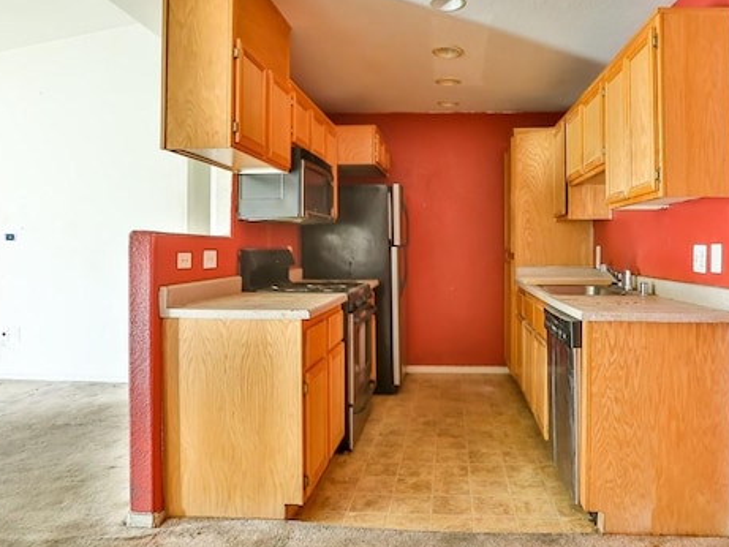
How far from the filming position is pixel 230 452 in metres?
2.14

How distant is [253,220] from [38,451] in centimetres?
178

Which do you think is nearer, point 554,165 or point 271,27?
point 271,27

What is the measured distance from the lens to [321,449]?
7.76ft

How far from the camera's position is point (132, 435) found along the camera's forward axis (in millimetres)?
2126

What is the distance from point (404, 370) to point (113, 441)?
7.65 ft

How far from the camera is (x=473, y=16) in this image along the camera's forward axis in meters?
2.62

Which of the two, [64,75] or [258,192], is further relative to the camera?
[64,75]

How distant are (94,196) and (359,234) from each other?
2366 millimetres

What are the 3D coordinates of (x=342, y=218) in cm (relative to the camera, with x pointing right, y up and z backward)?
(-17, 45, -403)

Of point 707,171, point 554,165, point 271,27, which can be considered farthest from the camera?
point 554,165

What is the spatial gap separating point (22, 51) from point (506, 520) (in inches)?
207

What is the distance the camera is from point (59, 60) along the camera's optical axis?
176 inches

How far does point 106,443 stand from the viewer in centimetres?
311

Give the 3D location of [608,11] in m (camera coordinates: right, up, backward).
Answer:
(1.30, 1.39, -2.48)

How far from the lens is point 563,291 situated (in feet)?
9.53

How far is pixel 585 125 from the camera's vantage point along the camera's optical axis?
2852 mm

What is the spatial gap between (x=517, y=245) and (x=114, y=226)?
11.2 ft

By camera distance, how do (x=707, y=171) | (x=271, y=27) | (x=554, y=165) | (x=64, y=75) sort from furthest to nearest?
(x=64, y=75) → (x=554, y=165) → (x=271, y=27) → (x=707, y=171)

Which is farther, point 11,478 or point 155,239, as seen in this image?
point 11,478

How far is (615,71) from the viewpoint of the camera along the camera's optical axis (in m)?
2.30

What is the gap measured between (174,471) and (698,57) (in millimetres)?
2738

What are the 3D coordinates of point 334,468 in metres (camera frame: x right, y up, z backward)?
(-0.15, -1.02, -2.64)
